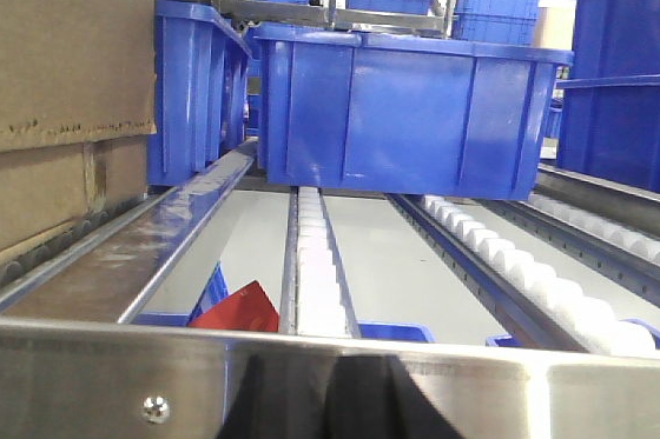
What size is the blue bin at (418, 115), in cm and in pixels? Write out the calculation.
Physical size: about 32.8 cm
Endpoints: (263, 102), (542, 126)
Size in the image = sqrt((542 - 263)^2 + (126 - 102)^2) = 280 px
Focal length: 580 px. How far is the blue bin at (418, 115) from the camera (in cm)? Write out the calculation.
Distance from the camera = focal length * physical size / size in the image = 580 * 32.8 / 280 = 67.9 cm
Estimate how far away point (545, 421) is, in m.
0.173
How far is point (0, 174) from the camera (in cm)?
29.8
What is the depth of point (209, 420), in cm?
17.8
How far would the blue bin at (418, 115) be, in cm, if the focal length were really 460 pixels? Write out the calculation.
Distance from the camera = focal length * physical size / size in the image = 460 * 32.8 / 280 = 53.9 cm
